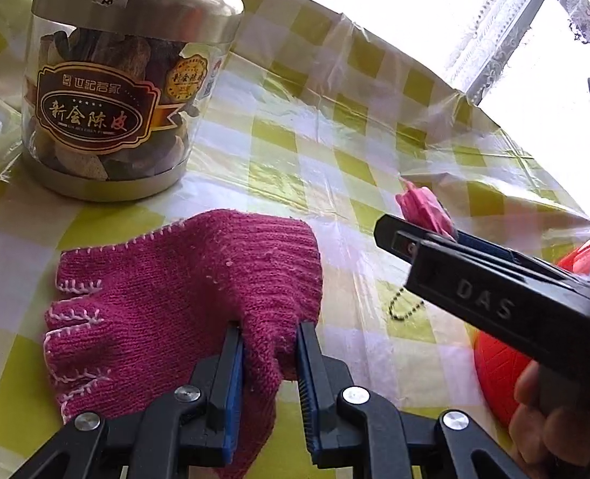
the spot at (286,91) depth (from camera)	0.435 m
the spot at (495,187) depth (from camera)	0.442 m
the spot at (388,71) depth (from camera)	0.485 m
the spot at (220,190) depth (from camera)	0.257 m
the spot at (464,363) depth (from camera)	0.249 m
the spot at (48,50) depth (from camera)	0.115 m
